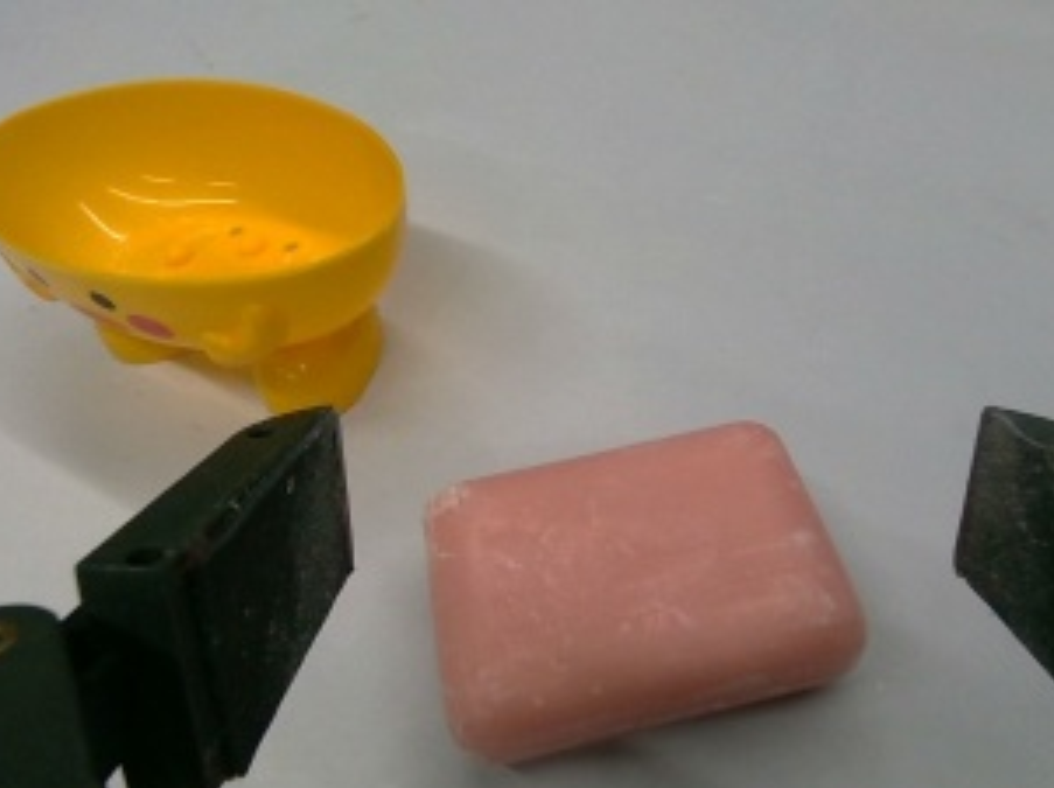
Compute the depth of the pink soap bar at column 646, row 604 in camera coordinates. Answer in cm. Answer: It's about 13.6 centimetres away.
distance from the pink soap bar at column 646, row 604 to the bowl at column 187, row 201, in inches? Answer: approx 7.1 inches
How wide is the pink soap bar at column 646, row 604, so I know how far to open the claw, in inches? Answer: It's about 2.0 inches across.
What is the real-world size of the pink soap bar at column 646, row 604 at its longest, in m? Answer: Estimated 0.075 metres.
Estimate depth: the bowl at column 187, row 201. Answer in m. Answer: 0.220 metres.
